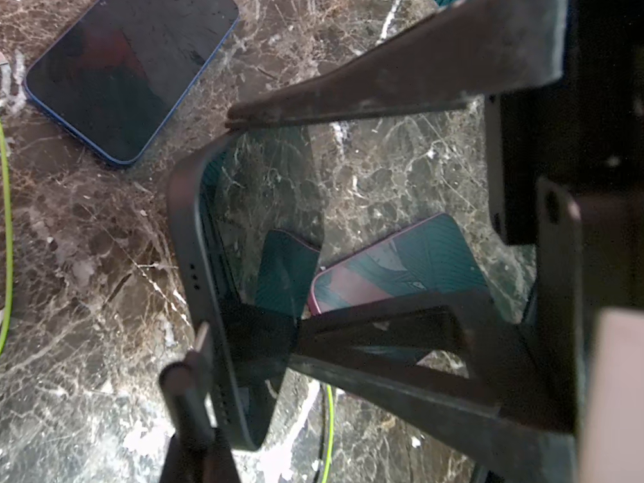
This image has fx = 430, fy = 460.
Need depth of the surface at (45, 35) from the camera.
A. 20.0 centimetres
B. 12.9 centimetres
A
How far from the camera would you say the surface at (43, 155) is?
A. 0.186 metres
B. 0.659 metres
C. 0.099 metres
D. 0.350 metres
A
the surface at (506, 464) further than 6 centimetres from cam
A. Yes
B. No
A
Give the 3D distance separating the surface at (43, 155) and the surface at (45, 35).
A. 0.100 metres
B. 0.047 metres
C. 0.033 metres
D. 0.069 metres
D
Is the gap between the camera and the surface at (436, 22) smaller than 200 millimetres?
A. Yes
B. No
A
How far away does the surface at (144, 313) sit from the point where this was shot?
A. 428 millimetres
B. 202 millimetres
B
